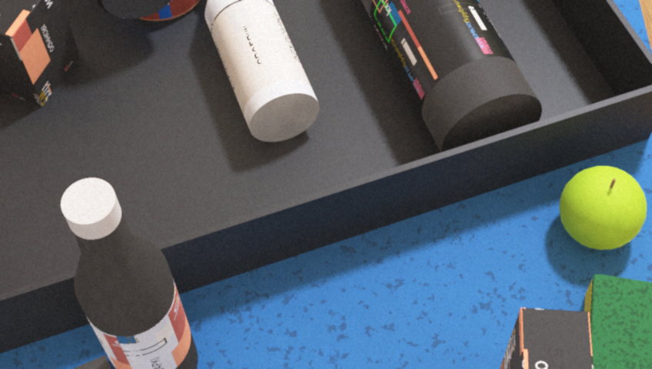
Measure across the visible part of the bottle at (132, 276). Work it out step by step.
True span: about 5.9 cm
Edges: (76, 295), (168, 264)
Apparent span = sqrt((168 - 76)^2 + (295 - 264)^2) = 97 px
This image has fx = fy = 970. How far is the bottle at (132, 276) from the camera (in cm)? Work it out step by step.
Distance = focal length * true span / apparent span = 970 * 5.9 / 97 = 59.0 cm
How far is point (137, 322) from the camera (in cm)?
60.5
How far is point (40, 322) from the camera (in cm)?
72.1
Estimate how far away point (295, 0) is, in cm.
92.1
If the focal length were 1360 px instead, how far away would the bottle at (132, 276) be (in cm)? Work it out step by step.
Distance = focal length * true span / apparent span = 1360 * 5.9 / 97 = 82.7 cm
